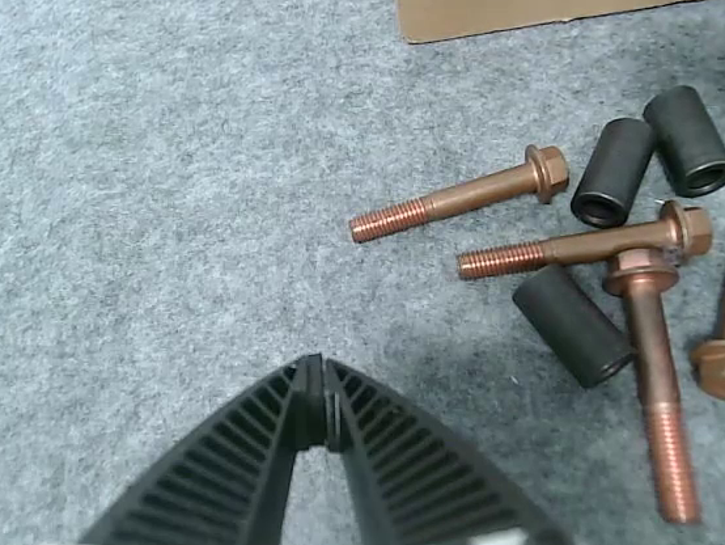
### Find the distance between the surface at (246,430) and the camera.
Approx. 0.105 m

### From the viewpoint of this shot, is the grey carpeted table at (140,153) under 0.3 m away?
Yep

